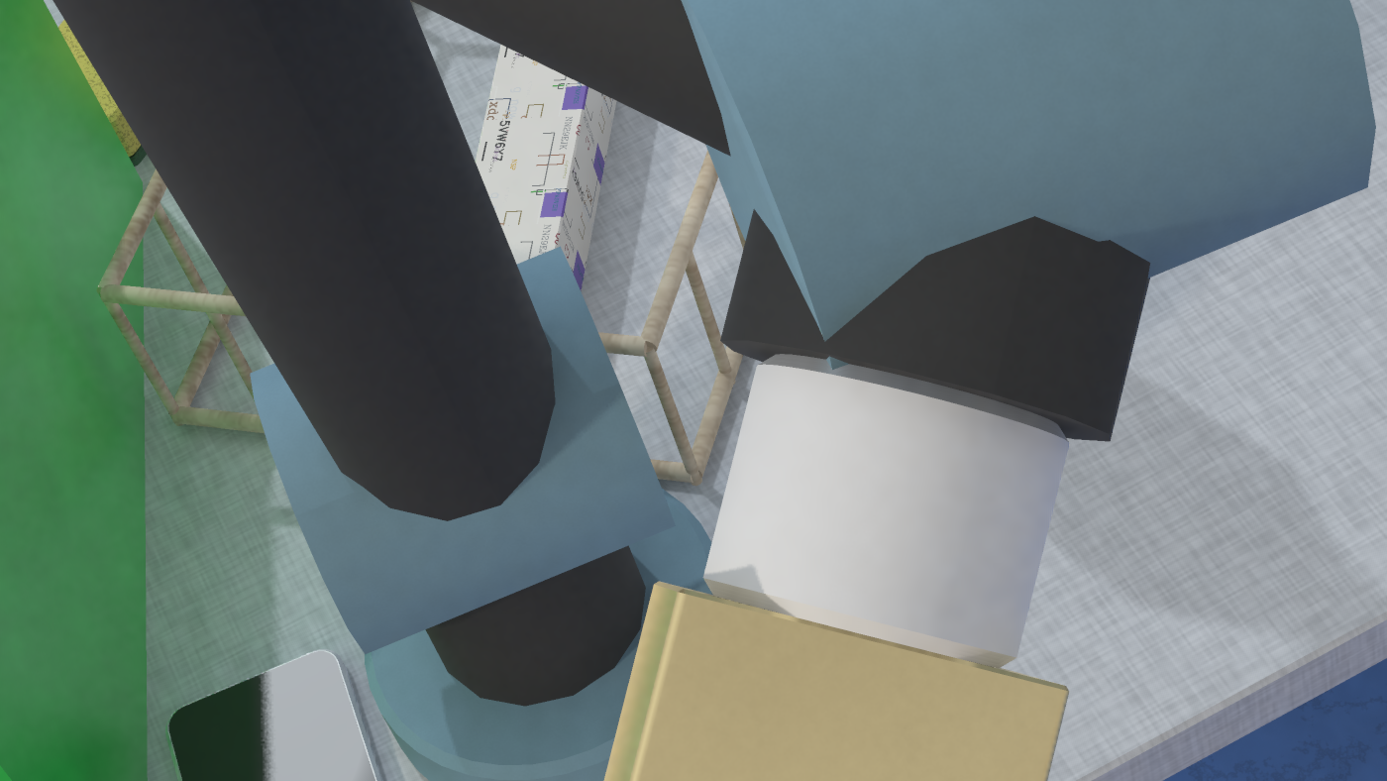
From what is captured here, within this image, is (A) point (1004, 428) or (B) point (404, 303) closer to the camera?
(A) point (1004, 428)

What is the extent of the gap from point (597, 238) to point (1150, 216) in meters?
0.711

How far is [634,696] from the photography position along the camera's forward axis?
23.70 inches

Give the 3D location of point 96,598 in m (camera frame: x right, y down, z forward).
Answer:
(-0.232, 0.081, 1.141)

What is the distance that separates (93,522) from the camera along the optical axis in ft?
3.804

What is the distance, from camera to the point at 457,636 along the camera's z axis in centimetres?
106.3

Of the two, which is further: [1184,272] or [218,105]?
[1184,272]

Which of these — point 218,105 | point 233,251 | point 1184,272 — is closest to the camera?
point 218,105

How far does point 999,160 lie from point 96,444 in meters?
0.700

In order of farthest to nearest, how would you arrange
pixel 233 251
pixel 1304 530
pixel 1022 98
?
1. pixel 1304 530
2. pixel 233 251
3. pixel 1022 98

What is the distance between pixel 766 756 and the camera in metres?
0.573

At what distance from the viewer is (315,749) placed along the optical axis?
1.133 meters

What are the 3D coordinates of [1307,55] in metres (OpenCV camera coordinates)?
(0.118, -0.064, 0.563)

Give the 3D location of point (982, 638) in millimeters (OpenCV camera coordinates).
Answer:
(57, 49, 578)

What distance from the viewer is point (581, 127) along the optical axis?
4.141ft

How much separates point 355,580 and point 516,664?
0.103 metres

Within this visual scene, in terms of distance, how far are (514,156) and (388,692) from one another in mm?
264

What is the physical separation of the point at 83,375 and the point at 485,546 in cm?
27.3

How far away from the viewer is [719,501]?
117.4cm

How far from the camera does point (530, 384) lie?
3.123 feet

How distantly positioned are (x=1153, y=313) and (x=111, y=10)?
23.17 inches

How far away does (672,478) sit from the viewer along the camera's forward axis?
1.179 meters
